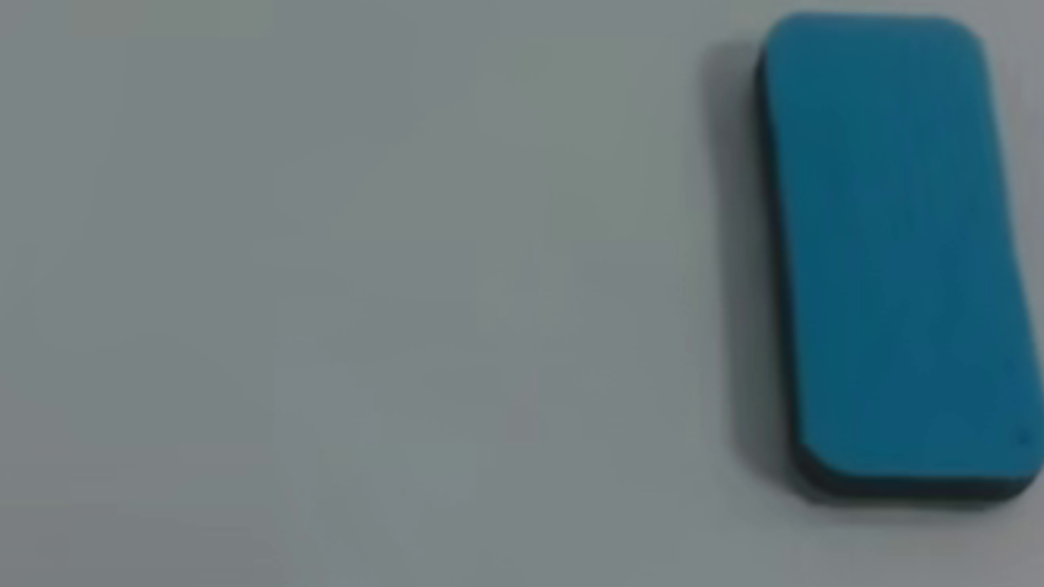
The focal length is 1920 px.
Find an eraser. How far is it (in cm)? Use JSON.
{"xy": [915, 388], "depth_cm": 39.3}
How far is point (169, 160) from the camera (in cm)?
42.1
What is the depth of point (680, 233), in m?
0.43
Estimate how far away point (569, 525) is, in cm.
38.9
